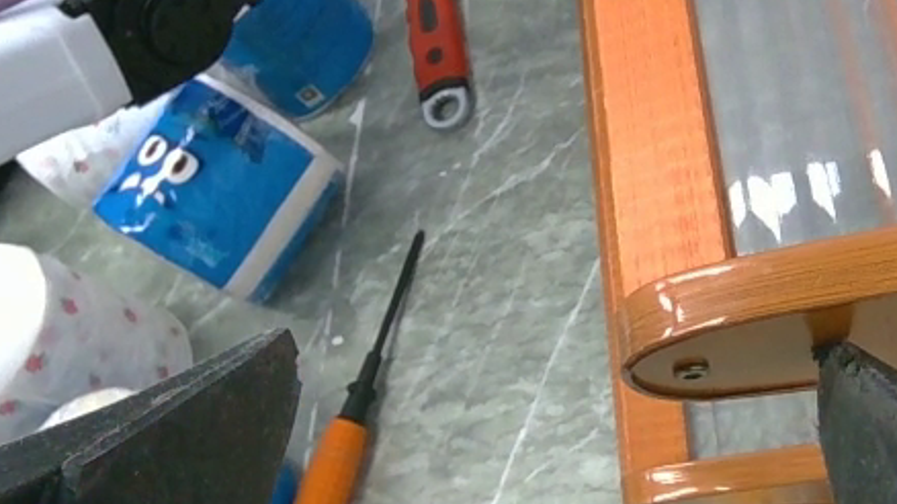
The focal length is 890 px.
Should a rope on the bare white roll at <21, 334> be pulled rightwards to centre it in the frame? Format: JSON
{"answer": "yes"}

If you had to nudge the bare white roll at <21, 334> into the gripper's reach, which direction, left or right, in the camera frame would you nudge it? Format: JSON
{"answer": "right"}

